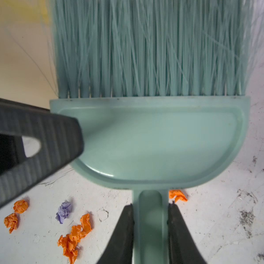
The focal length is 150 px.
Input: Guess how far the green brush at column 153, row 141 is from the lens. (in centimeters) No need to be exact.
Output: about 9 centimeters
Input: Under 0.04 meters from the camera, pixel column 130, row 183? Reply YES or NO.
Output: NO
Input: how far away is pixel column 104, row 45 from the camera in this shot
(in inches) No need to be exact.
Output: about 3 inches
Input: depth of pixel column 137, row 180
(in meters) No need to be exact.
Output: about 0.09 meters
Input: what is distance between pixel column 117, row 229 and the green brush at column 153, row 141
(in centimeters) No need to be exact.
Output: about 5 centimeters
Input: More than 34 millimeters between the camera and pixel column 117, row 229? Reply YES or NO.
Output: YES
